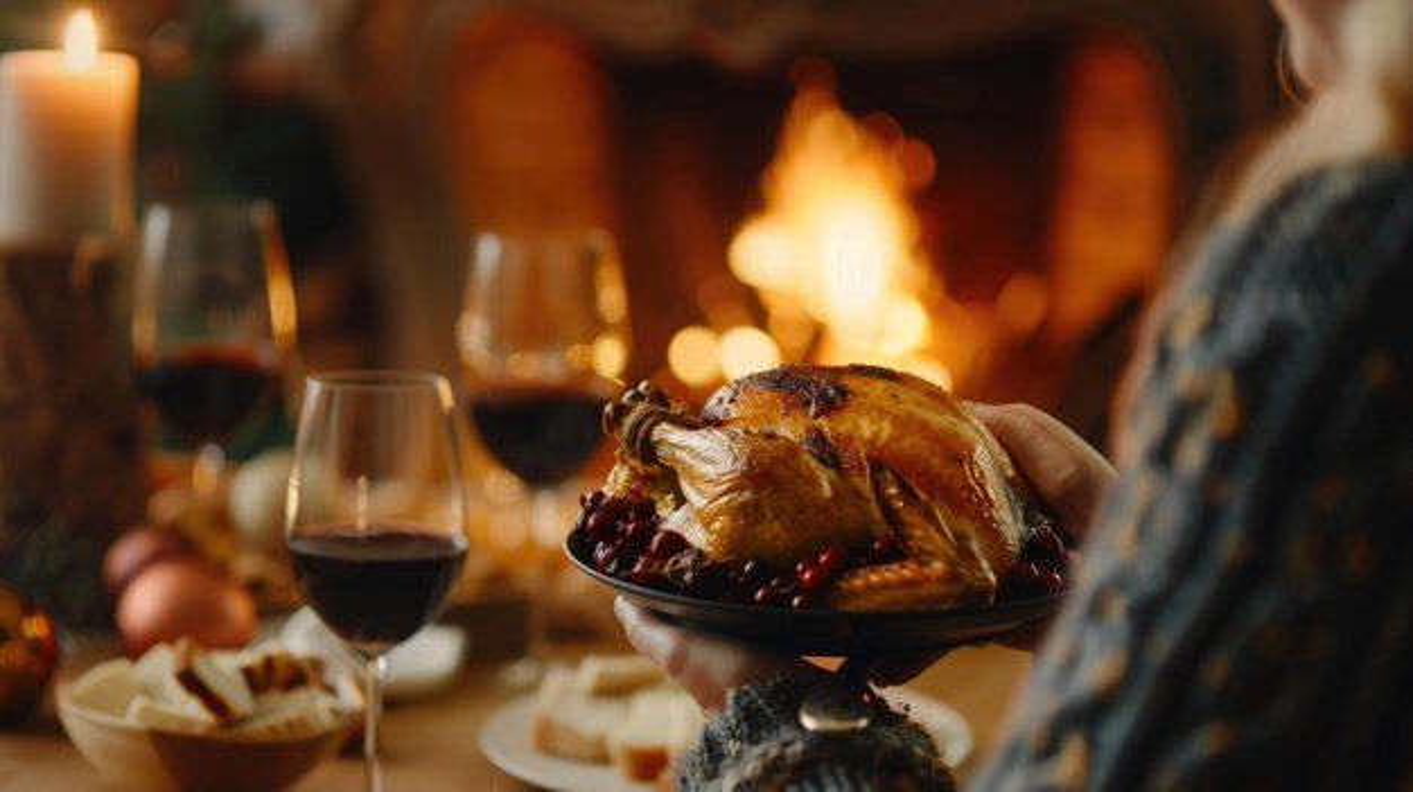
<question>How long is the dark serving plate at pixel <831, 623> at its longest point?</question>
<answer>0.25 m</answer>
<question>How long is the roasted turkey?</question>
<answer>0.25 m</answer>
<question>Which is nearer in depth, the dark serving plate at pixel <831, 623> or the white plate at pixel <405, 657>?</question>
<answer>the dark serving plate</answer>
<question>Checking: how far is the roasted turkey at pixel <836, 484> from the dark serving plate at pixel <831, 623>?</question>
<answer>0.12 m</answer>
